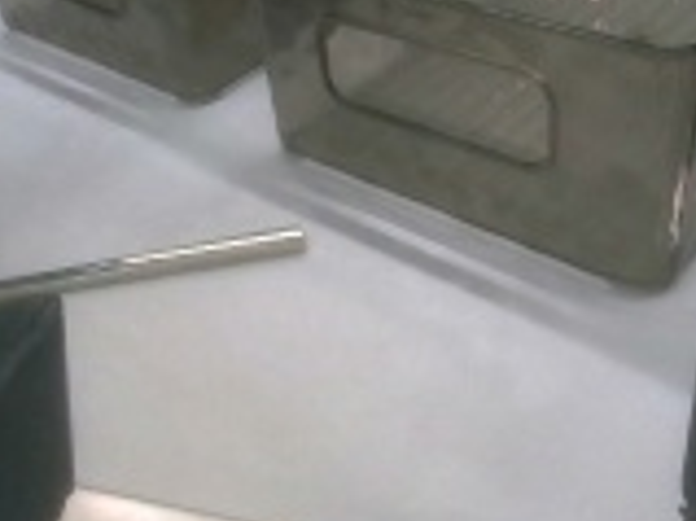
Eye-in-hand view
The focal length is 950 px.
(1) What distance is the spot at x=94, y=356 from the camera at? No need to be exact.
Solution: 28 centimetres
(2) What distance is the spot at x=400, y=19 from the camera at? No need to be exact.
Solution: 27 centimetres
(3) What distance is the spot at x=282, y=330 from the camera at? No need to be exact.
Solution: 28 centimetres
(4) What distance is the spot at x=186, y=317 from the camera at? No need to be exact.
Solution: 29 centimetres
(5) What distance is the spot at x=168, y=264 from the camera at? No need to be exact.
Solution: 31 centimetres
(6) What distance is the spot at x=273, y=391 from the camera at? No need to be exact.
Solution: 26 centimetres
